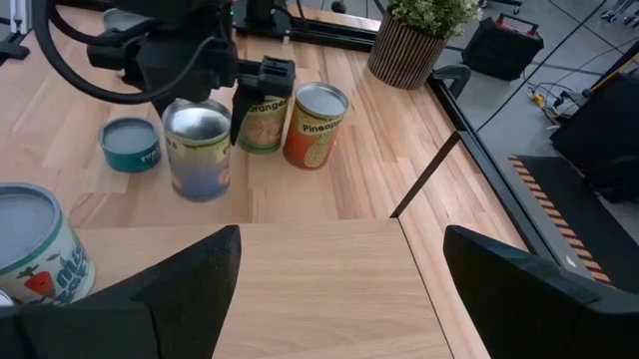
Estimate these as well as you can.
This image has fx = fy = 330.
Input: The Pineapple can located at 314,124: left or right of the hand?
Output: left
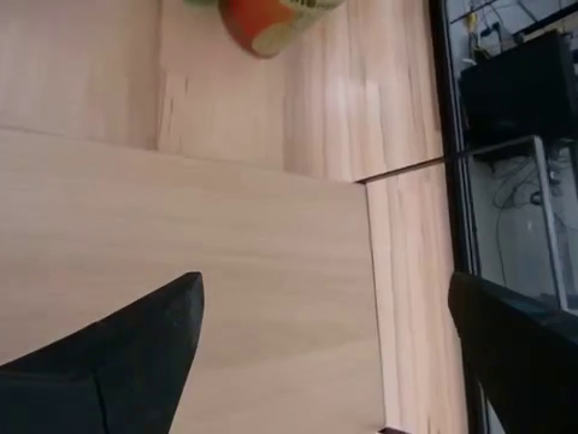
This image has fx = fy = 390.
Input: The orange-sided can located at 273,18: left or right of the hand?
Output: left
